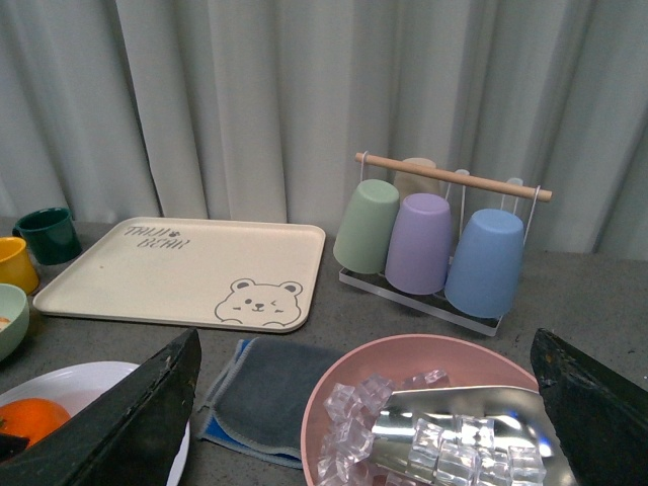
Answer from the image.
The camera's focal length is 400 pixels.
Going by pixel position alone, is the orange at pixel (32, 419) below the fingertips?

Yes.

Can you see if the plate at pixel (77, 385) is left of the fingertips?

Yes.

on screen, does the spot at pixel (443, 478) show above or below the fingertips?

Below.

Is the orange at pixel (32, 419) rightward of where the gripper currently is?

No.

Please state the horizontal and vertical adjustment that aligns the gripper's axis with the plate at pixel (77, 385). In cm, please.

left 26.5 and down 26.1

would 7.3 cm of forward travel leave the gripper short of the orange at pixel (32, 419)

Yes.

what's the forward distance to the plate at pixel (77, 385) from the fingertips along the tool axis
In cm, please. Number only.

21.1

